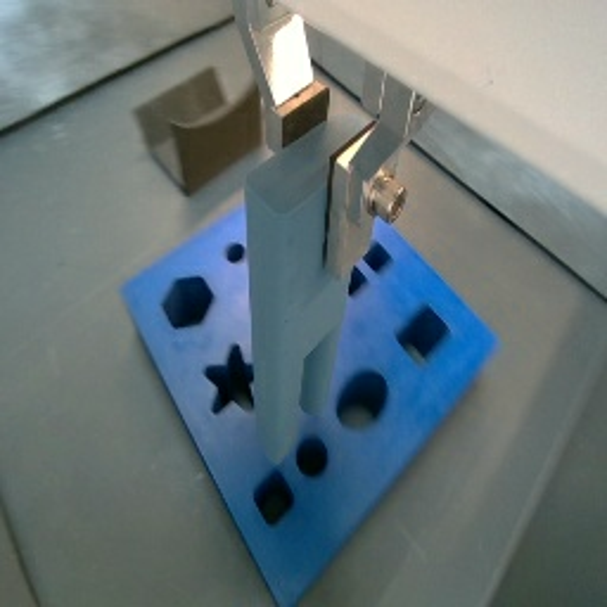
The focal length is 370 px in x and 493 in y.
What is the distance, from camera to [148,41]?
554 millimetres

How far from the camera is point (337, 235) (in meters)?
0.125

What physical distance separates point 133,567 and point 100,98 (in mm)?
466

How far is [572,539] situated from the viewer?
246mm

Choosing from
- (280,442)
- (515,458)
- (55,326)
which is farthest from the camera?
(55,326)

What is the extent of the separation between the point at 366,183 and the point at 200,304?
0.262 m

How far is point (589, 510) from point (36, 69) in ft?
2.224

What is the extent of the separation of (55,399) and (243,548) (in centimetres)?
19.1

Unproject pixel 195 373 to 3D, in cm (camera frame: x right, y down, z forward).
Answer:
(-7.6, 3.8, 28.2)

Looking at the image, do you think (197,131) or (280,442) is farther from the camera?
(197,131)

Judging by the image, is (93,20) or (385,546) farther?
(93,20)

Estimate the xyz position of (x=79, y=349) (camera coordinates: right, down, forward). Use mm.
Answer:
(-202, 31, 343)

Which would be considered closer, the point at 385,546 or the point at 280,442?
the point at 280,442

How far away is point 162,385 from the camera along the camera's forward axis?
33.1 cm

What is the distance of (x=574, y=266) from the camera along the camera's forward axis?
40.2cm

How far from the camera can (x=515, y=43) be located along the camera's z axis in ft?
0.190

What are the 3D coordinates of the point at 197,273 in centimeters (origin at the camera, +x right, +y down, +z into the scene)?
(-8.6, -2.1, 32.3)

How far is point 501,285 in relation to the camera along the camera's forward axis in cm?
39.4

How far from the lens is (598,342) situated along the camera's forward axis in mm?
368

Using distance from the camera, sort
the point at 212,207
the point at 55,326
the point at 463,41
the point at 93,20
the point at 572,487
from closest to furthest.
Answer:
the point at 463,41 < the point at 572,487 < the point at 55,326 < the point at 212,207 < the point at 93,20

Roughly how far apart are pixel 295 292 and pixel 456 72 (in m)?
0.084

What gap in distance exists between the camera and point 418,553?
278 millimetres

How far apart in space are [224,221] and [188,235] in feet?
0.253
